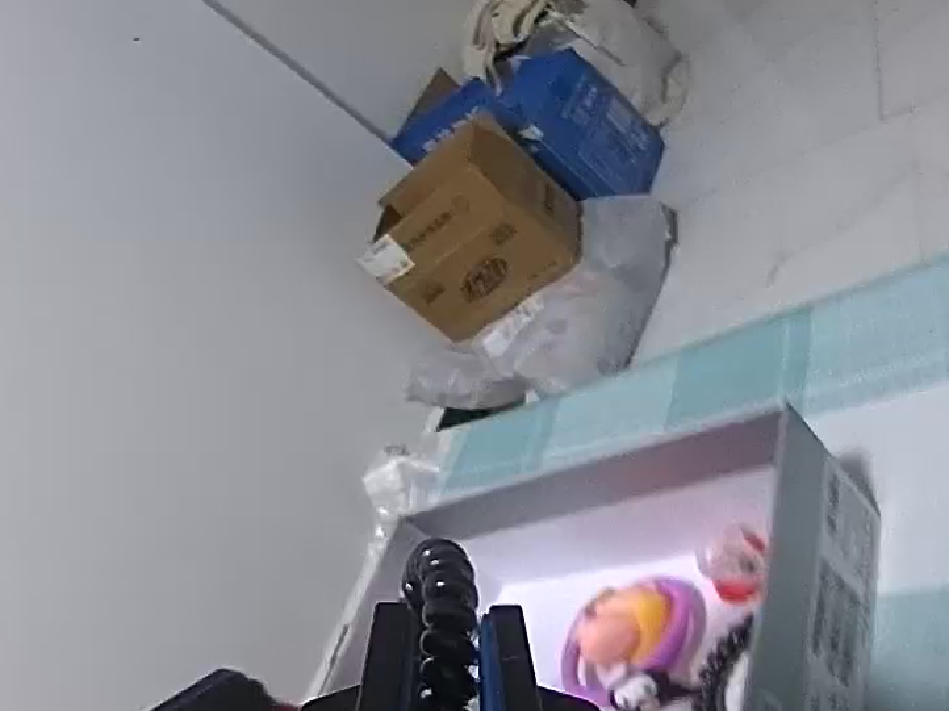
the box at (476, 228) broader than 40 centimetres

Nope.

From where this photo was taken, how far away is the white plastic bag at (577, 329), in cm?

110.2 centimetres.

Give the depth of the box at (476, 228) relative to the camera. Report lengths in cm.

113.8 centimetres.

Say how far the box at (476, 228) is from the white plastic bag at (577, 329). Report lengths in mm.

206 millimetres.

